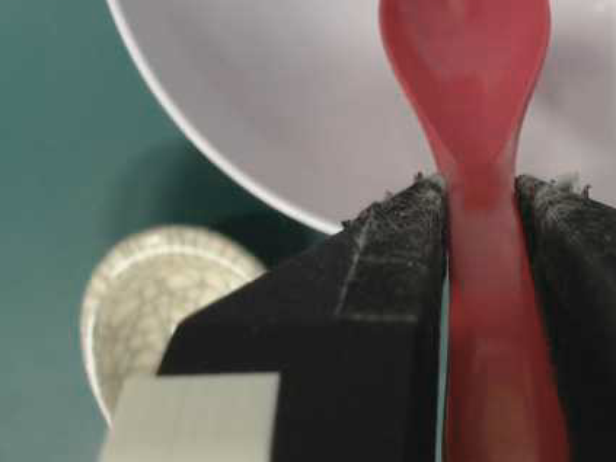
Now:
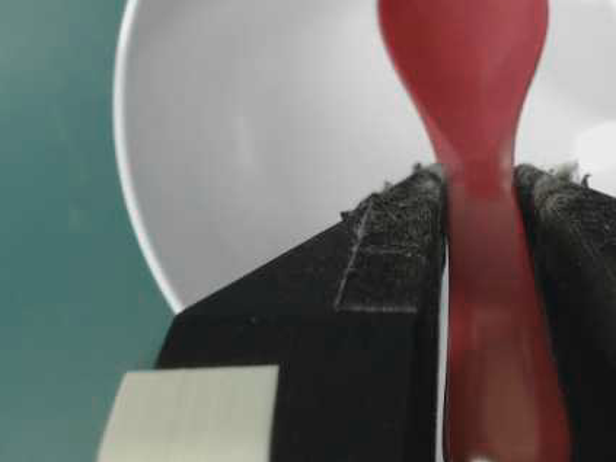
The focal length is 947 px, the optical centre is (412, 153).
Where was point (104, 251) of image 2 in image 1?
[84, 63]
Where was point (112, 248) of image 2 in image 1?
[92, 60]
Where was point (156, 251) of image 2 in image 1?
[133, 37]
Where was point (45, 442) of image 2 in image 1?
[35, 255]
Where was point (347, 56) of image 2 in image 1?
out of view
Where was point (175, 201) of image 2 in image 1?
out of view
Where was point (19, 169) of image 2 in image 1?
out of view
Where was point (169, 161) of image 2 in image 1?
out of view
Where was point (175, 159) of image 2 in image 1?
out of view
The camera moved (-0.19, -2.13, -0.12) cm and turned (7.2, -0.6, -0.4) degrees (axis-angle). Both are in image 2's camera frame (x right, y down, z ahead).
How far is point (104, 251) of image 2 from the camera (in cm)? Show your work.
In image 1: (84, 63)
Lens distortion: small
Without the rotation = (84, 63) rotated by (-7.2, 0.6, 0.4) degrees = (97, 180)
Disparity in y = 180 − 251 = -71 px
Pixels from centre = 180 − 153 = 27 px
Depth = (focal length × move down − pixels from centre × move ahead) / disparity = (947 × (-2.13) − 27 × (-0.12)) / (-71) = (-2017.11 − (-3.24)) / (-71) = -2013.87 / (-71) = 28.4 cm
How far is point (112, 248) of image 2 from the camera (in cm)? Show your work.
In image 1: (92, 60)
Lens distortion: small
Without the rotation = (92, 60) rotated by (-7.2, 0.6, 0.4) degrees = (105, 177)
Disparity in y = 177 − 248 = -71 px
Pixels from centre = 177 − 153 = 24 px
Depth = (focal length × move down − pixels from centre × move ahead) / disparity = (947 × (-2.13) − 24 × (-0.12)) / (-71) = (-2017.11 − (-2.88)) / (-71) = -2014.23 / (-71) = 28.4 cm
